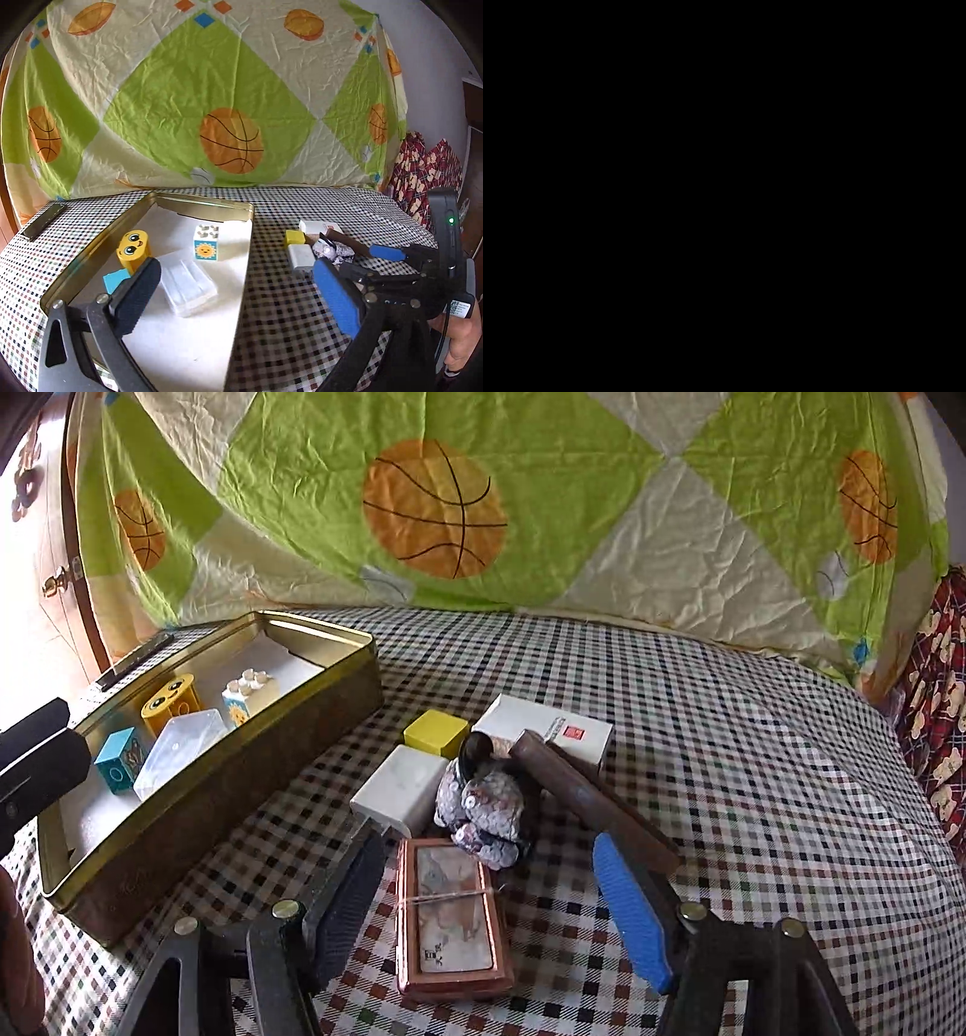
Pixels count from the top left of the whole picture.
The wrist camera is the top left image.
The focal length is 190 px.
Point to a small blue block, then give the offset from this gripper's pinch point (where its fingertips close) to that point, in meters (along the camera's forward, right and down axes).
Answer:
(116, 279), offset (0.025, -0.128, 0.043)

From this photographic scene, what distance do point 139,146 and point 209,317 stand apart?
14.93 inches

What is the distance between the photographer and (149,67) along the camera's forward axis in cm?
27.5

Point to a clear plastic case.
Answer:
(188, 286)

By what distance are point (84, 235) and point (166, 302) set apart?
232 millimetres

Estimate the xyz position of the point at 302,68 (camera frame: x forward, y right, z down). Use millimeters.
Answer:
(353, 171, -355)

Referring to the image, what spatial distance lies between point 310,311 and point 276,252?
0.116 metres

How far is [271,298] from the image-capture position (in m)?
0.200

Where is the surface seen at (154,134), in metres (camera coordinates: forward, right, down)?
(0.359, -0.181, -0.160)

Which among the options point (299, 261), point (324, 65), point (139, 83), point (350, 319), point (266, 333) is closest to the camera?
point (350, 319)

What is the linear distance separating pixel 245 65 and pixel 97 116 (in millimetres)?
361

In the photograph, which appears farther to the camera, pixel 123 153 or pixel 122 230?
pixel 123 153

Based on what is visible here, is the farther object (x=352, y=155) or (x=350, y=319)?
(x=352, y=155)

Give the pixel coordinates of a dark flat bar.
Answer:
(45, 222)

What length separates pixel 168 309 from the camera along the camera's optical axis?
0.169 m

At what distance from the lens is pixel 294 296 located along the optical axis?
20.3 cm

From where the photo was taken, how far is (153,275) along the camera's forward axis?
0.094 metres

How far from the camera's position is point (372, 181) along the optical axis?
0.571m

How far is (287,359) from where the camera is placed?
129 mm

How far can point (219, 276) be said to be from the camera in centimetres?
22.2
